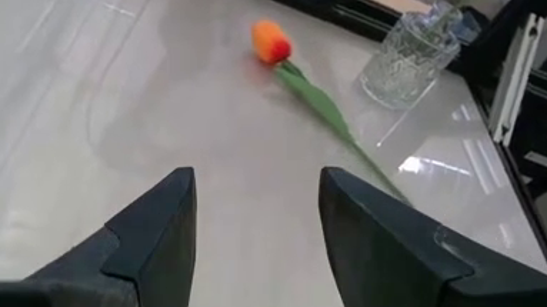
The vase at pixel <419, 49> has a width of 6 centimeters.
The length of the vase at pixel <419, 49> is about 11 centimeters.
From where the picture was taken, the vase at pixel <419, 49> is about 44 centimeters away.
